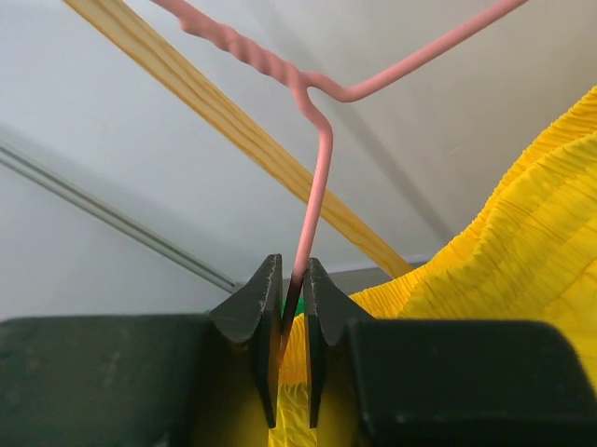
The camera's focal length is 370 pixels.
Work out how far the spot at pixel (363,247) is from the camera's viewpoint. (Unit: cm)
38.5 cm
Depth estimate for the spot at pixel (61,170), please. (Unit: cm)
68.5 cm
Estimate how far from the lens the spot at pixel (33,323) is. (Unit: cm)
3.4 cm
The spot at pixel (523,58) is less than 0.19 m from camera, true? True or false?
false
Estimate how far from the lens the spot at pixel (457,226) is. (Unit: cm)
52.1 cm
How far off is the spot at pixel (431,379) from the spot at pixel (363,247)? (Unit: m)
0.359 m
